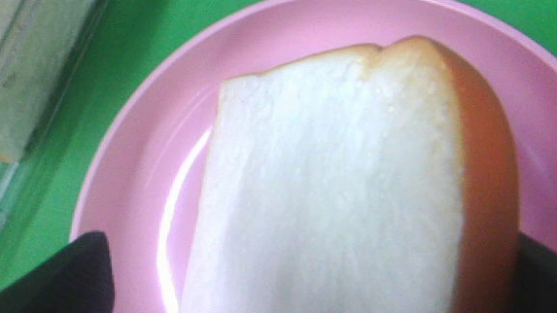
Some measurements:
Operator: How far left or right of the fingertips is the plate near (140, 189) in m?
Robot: Left 0.058 metres
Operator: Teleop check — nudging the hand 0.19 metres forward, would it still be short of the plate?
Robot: No
